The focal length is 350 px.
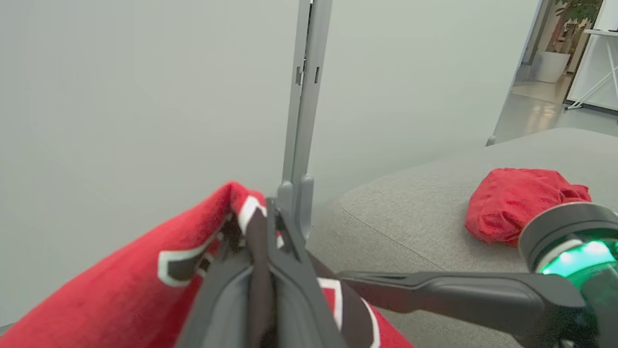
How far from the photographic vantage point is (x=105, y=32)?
53.0 cm

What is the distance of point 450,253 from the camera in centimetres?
49.1

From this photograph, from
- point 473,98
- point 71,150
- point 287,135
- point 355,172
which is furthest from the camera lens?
point 473,98

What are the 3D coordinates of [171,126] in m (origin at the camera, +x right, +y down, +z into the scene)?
(-0.261, -0.093, 0.657)

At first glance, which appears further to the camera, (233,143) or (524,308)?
(233,143)

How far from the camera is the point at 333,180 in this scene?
1.014 meters

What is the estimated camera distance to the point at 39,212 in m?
0.542

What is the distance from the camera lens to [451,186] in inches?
25.63

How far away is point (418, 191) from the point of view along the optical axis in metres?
0.632

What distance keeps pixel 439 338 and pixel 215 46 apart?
597 millimetres

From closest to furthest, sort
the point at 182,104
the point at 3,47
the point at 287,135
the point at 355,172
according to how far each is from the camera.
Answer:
the point at 3,47 < the point at 182,104 < the point at 287,135 < the point at 355,172

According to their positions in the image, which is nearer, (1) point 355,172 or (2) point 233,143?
(2) point 233,143

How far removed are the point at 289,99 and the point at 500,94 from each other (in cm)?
91.2

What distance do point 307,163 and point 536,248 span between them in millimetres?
743

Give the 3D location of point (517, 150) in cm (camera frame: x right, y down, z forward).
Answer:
(46.4, -5.0, 87.1)

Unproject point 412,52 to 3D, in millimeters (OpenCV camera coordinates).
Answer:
(264, -311, 1003)

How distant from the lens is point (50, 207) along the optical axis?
0.553 meters

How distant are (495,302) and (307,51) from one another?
73.2 centimetres

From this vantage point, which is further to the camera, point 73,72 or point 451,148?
point 451,148

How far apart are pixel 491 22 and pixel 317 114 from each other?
0.663 m

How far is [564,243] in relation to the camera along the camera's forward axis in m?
0.178

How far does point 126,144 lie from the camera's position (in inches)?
23.98

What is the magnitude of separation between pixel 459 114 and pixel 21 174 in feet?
4.071
